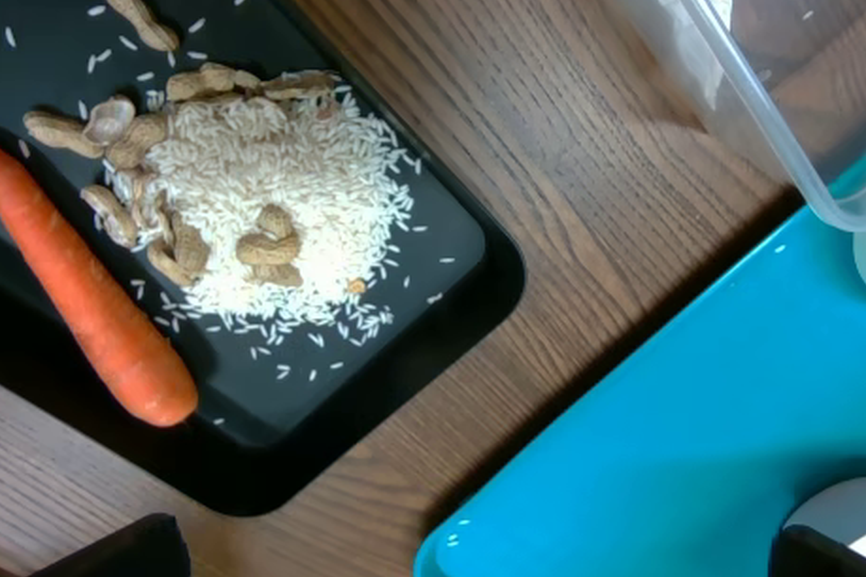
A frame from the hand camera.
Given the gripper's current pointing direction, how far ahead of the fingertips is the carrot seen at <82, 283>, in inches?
6.2 inches
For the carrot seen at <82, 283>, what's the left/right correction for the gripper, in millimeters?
left 161 millimeters
